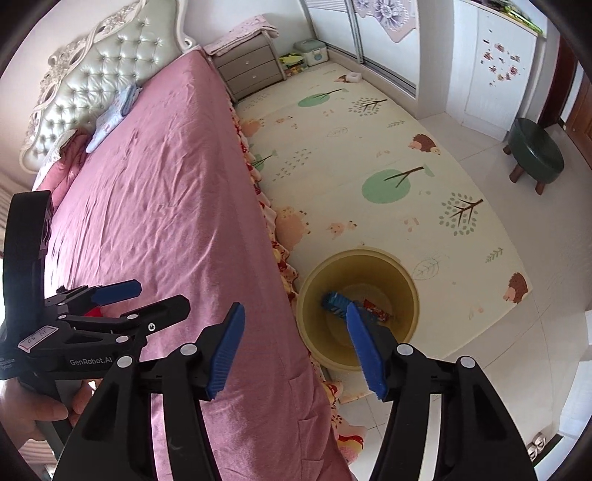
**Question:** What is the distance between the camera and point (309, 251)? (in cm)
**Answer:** I'd estimate 85.0 cm.

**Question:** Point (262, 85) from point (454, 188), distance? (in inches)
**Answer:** roughly 56.7 in

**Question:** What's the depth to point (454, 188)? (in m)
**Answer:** 0.756 m.

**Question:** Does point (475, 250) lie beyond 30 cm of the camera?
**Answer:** Yes

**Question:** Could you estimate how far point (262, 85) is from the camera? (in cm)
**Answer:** I'd say 134.5 cm.

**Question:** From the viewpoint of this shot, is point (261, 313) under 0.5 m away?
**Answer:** Yes

